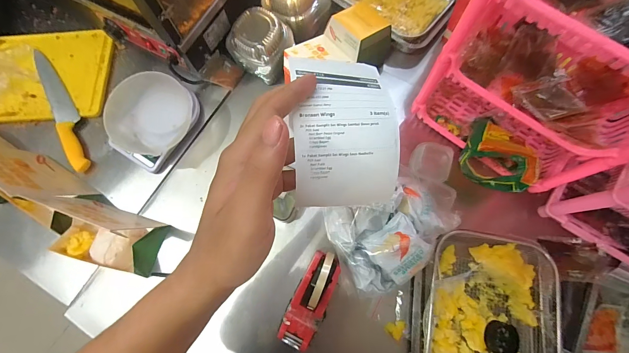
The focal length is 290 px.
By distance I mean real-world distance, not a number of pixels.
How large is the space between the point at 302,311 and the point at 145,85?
548 mm

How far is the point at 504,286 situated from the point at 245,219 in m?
0.587

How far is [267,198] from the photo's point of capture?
0.518ft

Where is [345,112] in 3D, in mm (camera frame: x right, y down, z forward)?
(23, -47, 217)

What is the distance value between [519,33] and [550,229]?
0.401 meters

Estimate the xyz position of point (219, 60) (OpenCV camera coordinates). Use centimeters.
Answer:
(-21.9, -26.7, 67.7)

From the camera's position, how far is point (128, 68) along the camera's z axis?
738 millimetres

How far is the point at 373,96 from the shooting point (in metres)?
0.226

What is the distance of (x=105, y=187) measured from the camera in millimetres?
642

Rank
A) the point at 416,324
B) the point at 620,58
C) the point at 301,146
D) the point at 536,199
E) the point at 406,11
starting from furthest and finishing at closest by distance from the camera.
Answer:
1. the point at 406,11
2. the point at 536,199
3. the point at 416,324
4. the point at 620,58
5. the point at 301,146

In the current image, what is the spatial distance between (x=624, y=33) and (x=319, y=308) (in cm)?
55.0

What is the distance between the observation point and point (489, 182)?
553 mm

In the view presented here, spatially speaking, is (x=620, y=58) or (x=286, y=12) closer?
(x=620, y=58)

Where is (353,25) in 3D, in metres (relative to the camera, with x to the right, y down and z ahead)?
(0.080, -0.314, 0.610)

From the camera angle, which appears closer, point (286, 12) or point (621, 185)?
point (621, 185)

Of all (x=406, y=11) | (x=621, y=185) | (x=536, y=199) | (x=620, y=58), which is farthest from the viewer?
(x=406, y=11)

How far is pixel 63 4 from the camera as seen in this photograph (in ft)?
2.621

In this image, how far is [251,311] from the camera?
0.566 meters

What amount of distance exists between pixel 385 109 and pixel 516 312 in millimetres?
533

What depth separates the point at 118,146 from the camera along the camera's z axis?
2.047 ft

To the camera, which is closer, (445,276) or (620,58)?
(620,58)

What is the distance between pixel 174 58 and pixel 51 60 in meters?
0.341

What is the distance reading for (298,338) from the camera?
19.12 inches
